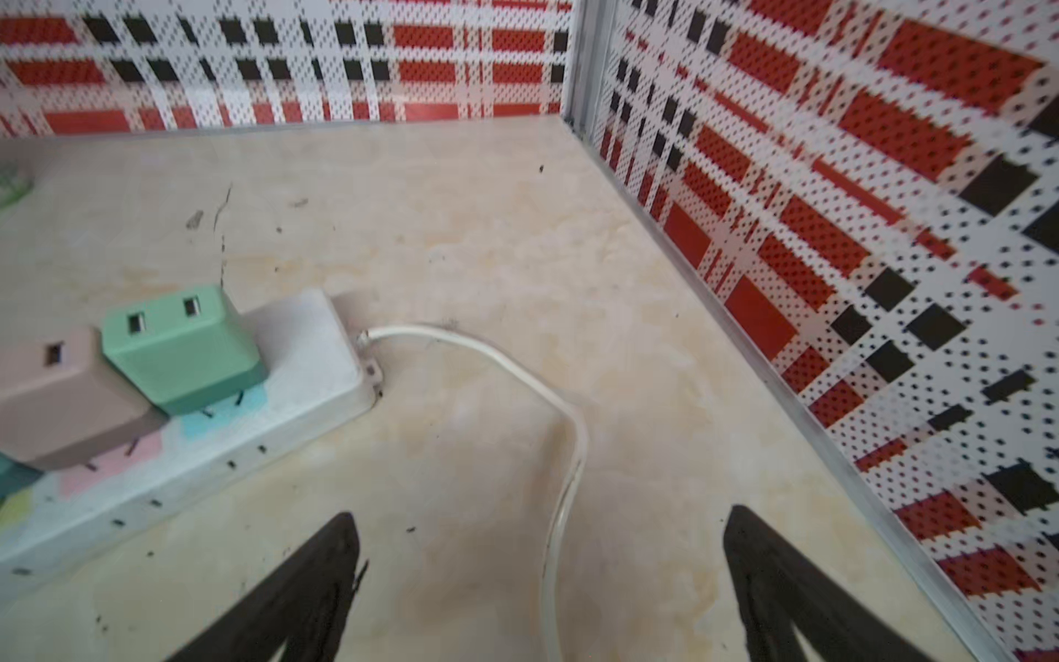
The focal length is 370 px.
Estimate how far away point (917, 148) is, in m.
0.210
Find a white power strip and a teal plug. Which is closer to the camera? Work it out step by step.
White power strip: pixel (288, 412), depth ≈ 17.9 cm
Teal plug: pixel (178, 343), depth ≈ 14.9 cm
Compare the depths: 14.9 < 17.9
Closer: teal plug
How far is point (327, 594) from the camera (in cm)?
8.3
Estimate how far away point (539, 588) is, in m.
0.171
